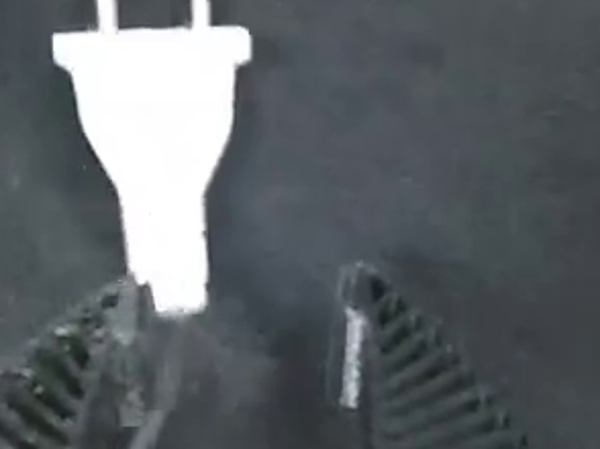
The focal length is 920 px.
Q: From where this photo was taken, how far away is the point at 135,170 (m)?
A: roughly 0.116 meters
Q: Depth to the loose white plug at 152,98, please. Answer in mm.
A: roughly 113 millimeters
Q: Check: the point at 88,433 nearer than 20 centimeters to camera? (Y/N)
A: Y
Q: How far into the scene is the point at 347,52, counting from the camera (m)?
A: roughly 0.133 meters
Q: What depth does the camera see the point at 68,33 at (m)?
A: roughly 0.124 meters
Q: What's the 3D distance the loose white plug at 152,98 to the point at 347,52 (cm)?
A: roughly 3.3 centimeters
